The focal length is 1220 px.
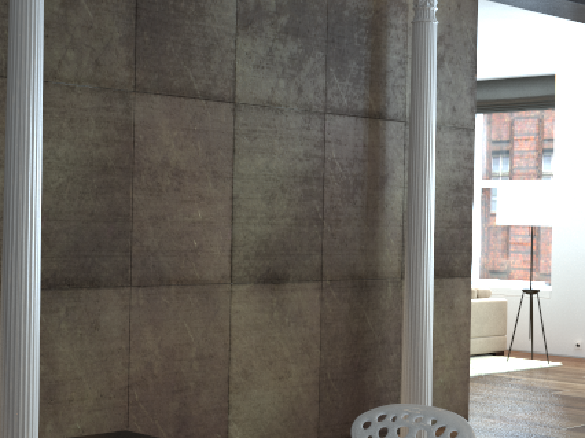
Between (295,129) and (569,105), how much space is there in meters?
6.50

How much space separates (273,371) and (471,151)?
233 cm

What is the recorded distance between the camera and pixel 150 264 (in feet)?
20.8

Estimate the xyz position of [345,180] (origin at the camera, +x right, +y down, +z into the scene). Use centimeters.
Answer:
(32, -23, 745)

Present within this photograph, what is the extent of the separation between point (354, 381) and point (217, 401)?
3.83 ft

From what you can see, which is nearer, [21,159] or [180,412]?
[21,159]

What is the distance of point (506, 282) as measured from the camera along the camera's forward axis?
13802mm

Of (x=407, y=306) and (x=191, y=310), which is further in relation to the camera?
(x=407, y=306)

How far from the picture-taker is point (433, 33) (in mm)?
7577

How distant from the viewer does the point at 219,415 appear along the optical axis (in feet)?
22.0

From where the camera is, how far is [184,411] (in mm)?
6518

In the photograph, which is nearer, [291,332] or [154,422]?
[154,422]

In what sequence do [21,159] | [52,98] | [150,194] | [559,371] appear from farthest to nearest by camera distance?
[559,371], [150,194], [52,98], [21,159]

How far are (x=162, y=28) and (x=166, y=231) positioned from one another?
107 centimetres

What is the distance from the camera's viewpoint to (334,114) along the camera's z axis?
737 cm

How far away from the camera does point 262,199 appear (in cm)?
693

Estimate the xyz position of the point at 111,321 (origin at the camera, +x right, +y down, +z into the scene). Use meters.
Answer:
(-0.92, 0.52, 6.15)

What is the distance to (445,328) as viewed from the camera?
27.0 feet

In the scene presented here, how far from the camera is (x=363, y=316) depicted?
7.59 meters

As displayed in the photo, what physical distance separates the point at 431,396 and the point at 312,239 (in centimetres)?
158

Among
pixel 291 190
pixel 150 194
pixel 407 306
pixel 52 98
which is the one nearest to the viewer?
pixel 52 98

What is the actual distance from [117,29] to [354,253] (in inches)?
87.1

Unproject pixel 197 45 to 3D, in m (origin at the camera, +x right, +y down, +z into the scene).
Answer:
(-0.52, -0.93, 6.55)
